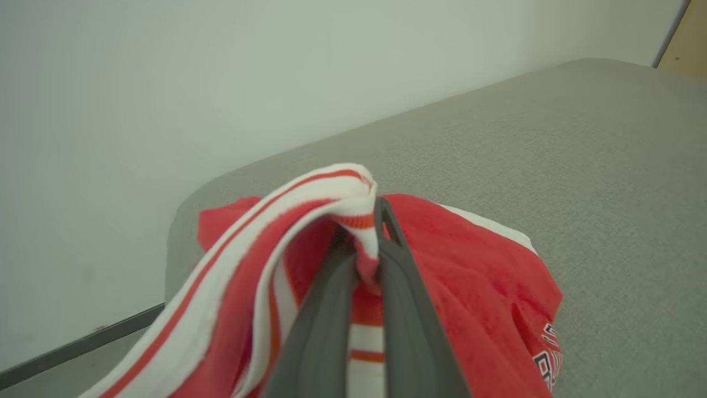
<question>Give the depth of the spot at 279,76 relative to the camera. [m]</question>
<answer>0.446 m</answer>
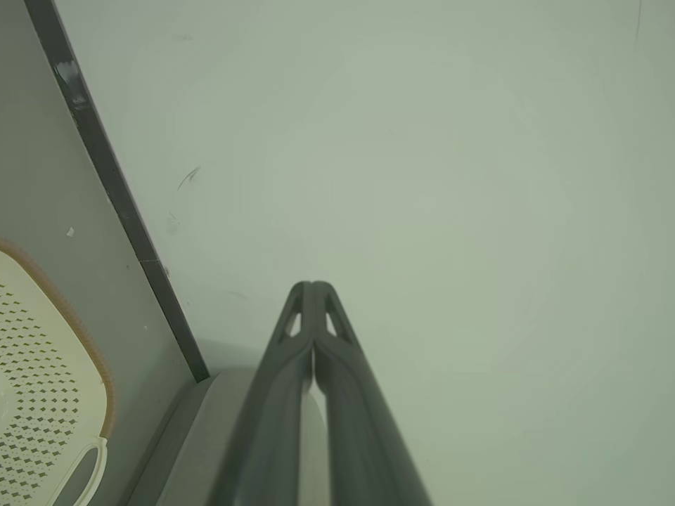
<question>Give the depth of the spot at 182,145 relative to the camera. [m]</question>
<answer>0.589 m</answer>
